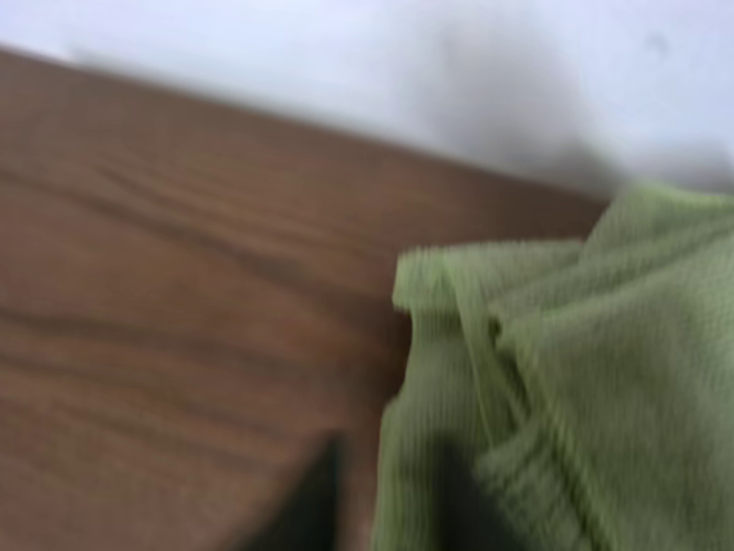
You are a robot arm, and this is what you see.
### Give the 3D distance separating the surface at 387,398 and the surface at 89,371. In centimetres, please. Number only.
12.8

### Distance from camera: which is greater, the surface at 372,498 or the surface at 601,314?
surface at 372,498

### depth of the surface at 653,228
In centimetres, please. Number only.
15.0

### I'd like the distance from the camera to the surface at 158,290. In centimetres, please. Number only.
22.8

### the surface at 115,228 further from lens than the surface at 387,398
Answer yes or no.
yes

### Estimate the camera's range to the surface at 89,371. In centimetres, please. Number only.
21.4

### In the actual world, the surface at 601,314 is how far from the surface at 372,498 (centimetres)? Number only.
11.0

